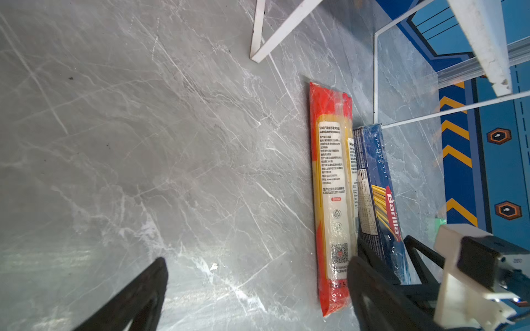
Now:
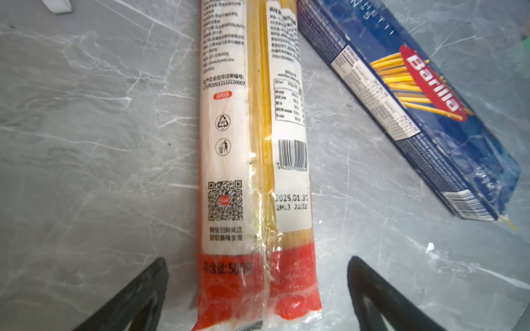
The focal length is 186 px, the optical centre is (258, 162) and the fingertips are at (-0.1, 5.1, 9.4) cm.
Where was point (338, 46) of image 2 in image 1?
[361, 165]
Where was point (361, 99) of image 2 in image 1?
[357, 198]
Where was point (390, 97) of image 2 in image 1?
[372, 207]
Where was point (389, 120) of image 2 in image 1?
[365, 218]
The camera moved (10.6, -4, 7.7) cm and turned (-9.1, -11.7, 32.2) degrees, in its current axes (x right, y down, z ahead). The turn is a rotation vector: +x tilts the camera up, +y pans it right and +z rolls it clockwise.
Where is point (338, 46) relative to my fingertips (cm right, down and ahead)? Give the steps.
Same point in image 1: (361, 165)
Lens distortion: small
Corrected for the turn = (361, 165) rotated by (9.1, 11.7, -32.2) degrees = (394, 57)
Disparity in x = 394 - 338 = 56 px
Pixels from centre = 394 - 258 = 136 px
Depth = (focal length · move right - pixels from centre · move ahead) / disparity = (186 · 10.6 - 136 · 7.7) / 56 = (1971.6 - 1047.2) / 56 = 924.4 / 56 = 16.5 cm
Right of the camera ≈ 7.1 cm
Down from the camera ≈ -9.7 cm
From the fingertips = (right, down, depth) - fingertips = (7.1, -9.7, 16.5) - (-0.1, 5.1, 9.4) = (7.2, -14.8, 7.1) cm
Between the fingers? no
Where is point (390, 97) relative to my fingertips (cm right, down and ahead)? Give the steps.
Same point in image 1: (372, 207)
Lens distortion: small
Corrected for the turn = (372, 207) rotated by (9.1, 11.7, -32.2) degrees = (431, 93)
Disparity in x = 431 - 390 = 41 px
Pixels from centre = 431 - 258 = 173 px
Depth = (focal length · move right - pixels from centre · move ahead) / disparity = (186 · 10.6 - 173 · 7.7) / 41 = (1971.6 - 1332.1) / 41 = 639.5 / 41 = 15.6 cm
Right of the camera ≈ 11.1 cm
Down from the camera ≈ -5.1 cm
From the fingertips = (right, down, depth) - fingertips = (11.1, -5.1, 15.6) - (-0.1, 5.1, 9.4) = (11.2, -10.2, 6.2) cm
Between the fingers? no
